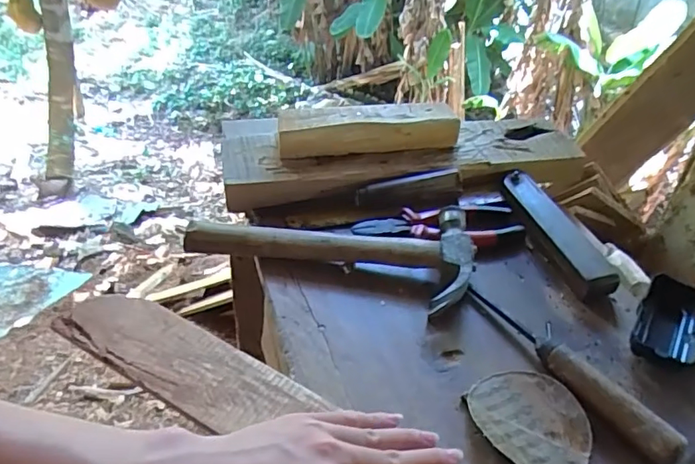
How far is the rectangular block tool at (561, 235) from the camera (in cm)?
57.6
